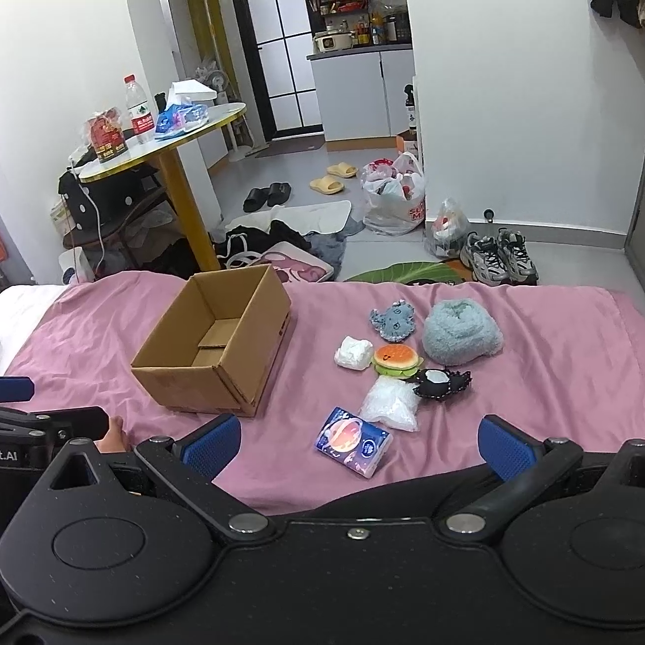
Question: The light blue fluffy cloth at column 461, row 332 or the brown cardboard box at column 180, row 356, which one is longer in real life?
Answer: The brown cardboard box

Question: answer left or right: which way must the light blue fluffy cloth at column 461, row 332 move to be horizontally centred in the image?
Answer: Left

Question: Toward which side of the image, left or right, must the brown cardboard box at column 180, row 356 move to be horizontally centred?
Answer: Right

